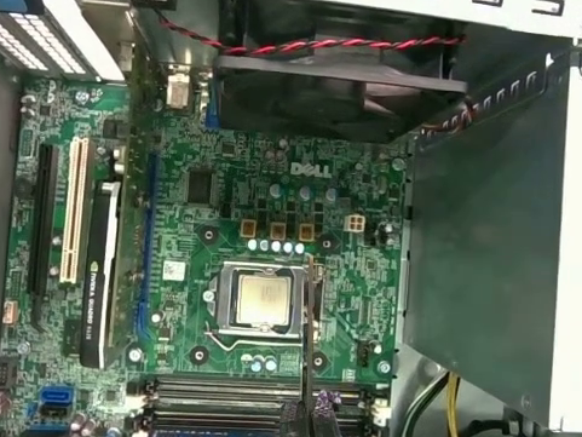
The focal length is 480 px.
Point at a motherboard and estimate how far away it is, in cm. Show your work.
Location: (180, 245)
Endpoints: (8, 259), (401, 307)
Span in the image = √((401 - 8)² + (307 - 259)²) = 396 px
Physical span ≈ 24.8 cm
Depth = focal length · physical span / span in the image = 480 · 24.8 / 396 = 30.1 cm
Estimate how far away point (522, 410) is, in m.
0.19
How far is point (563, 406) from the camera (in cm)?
17.3
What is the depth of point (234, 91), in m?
0.20
